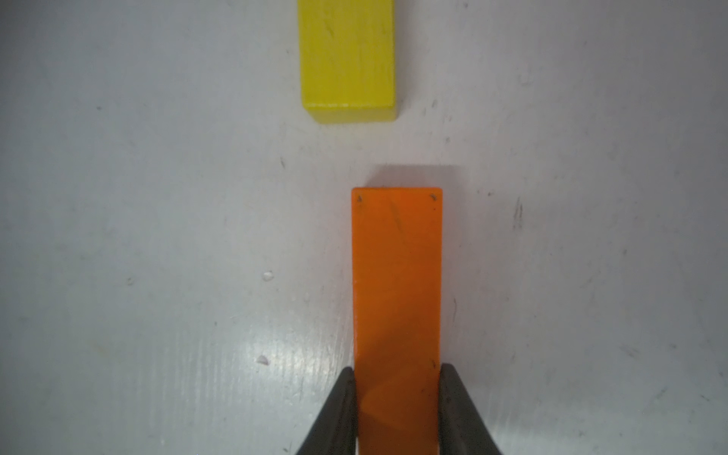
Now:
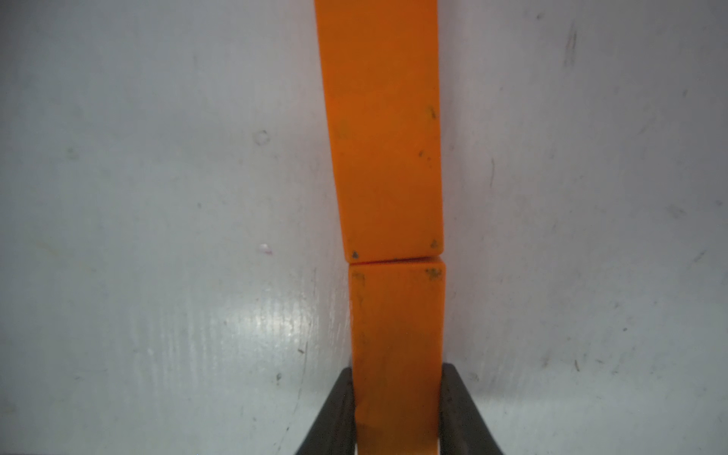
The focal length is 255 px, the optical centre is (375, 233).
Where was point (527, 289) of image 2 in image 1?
[498, 417]
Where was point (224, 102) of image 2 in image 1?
[244, 248]
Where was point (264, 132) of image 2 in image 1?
[272, 271]
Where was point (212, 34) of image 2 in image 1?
[241, 201]
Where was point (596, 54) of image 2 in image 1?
[550, 220]
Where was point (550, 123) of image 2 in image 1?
[512, 273]
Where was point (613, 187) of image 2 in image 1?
[576, 330]
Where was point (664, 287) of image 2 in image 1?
[639, 427]
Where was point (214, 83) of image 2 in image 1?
[238, 234]
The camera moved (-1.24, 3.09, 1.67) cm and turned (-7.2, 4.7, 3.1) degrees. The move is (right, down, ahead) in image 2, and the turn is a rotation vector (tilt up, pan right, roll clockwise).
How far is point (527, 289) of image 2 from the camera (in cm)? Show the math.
Match in image 1: (498, 417)
Lens distortion: small, but non-square pixels can throw off triangulation
Depth: about 8.9 cm
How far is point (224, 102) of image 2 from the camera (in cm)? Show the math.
Match in image 1: (244, 248)
Lens distortion: small, but non-square pixels can throw off triangulation
Depth: about 7.2 cm
